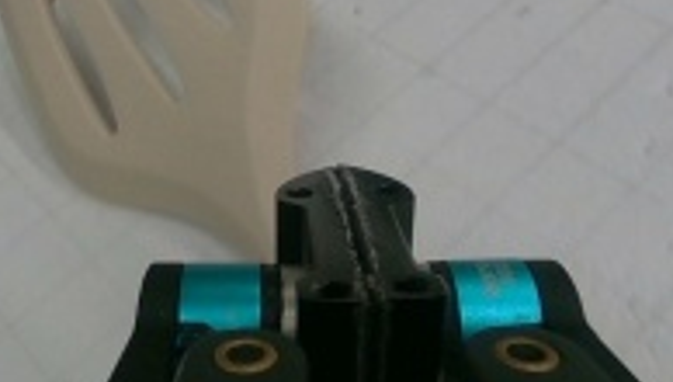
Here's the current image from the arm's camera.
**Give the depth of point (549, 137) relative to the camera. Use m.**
approximately 0.180 metres

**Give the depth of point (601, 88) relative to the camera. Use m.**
approximately 0.188 metres

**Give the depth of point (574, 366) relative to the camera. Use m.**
approximately 0.067 metres

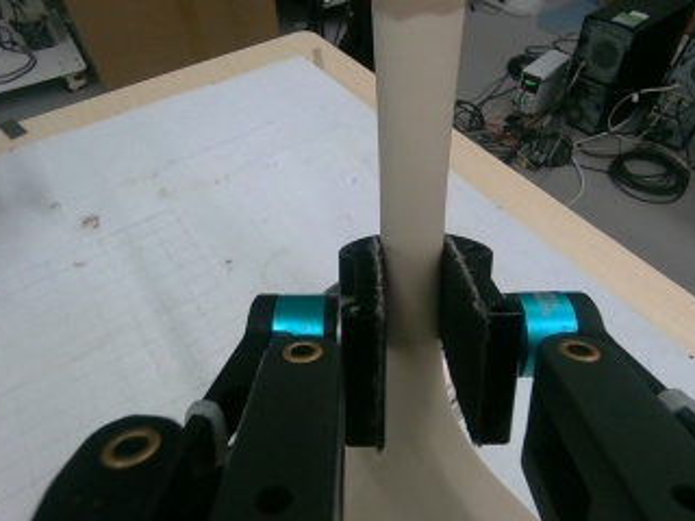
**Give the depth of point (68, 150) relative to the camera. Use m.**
approximately 0.550 metres

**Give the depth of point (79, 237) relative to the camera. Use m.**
approximately 0.457 metres

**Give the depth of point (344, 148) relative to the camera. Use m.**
approximately 0.530 metres

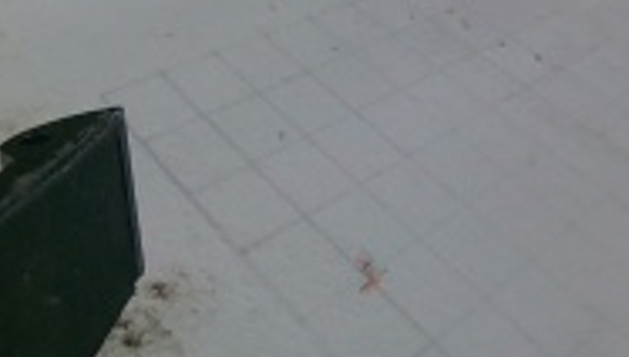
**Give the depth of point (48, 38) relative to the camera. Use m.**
approximately 0.241 metres

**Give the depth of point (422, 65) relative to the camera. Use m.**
approximately 0.250 metres

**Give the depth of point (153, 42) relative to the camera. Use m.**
approximately 0.246 metres

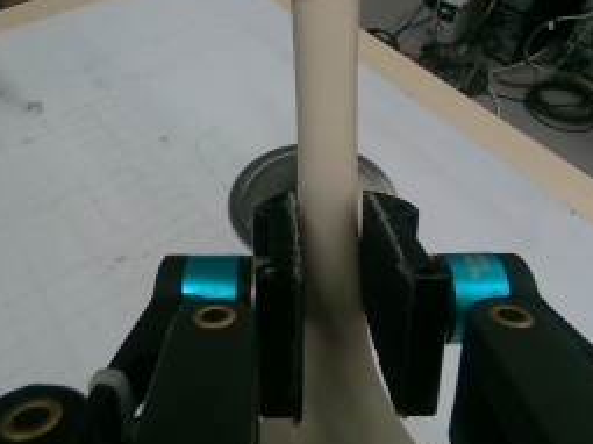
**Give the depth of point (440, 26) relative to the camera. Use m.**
approximately 1.729 metres

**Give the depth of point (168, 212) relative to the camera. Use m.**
approximately 0.436 metres

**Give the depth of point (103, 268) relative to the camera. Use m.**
approximately 0.399 metres

